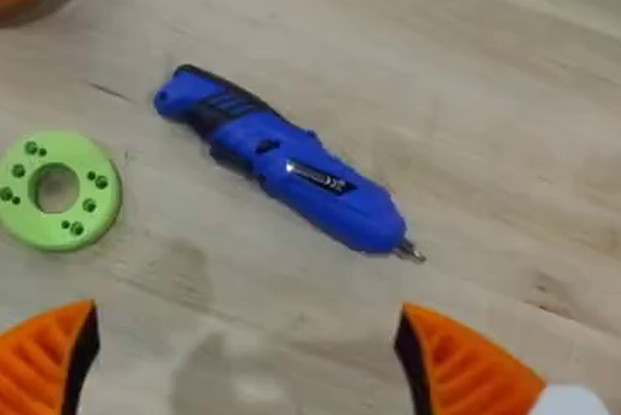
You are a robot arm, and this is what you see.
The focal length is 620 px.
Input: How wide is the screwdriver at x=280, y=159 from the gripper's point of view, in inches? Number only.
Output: 2.0
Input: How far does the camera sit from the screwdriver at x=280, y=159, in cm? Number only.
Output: 43.2
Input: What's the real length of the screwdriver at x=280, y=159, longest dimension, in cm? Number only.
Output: 22.0
